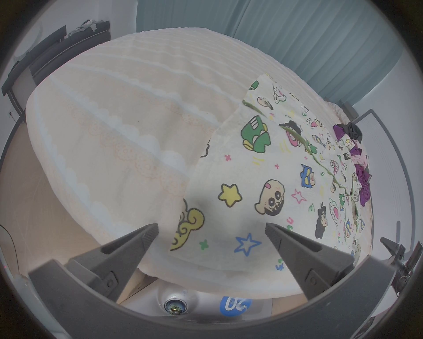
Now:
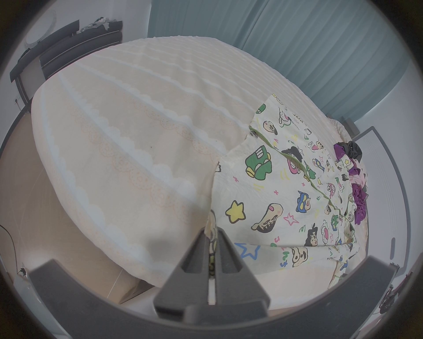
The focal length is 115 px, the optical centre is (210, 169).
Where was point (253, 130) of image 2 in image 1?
[246, 104]
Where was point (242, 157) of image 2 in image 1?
[237, 129]
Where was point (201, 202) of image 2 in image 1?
[191, 173]
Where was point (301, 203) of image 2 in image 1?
[305, 178]
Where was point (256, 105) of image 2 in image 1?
[248, 83]
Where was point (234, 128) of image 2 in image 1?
[226, 102]
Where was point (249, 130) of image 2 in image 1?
[242, 104]
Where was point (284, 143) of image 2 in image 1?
[281, 117]
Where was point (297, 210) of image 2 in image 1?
[302, 185]
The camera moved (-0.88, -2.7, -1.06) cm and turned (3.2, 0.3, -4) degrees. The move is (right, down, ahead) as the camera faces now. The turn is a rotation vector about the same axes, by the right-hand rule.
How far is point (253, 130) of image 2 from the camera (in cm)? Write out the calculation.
In image 1: (246, 104)
Lens distortion: too large to triangulate
Estimated depth ≈ 19.0 cm
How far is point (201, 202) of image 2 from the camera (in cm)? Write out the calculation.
In image 1: (191, 173)
Lens distortion: small
Without the rotation = (191, 173) rotated by (-3.2, -0.3, 4) degrees = (190, 178)
Disparity in y = 178 - 202 = -24 px
Pixels from centre = 178 - 169 = 9 px
Depth = (focal length × move down - pixels from centre × move ahead) / disparity = (115 × (-2.7) - 9 × (-1.06)) / (-24) = (-310.5 - (-9.54)) / (-24) = -300.96 / (-24) = 12.5 cm
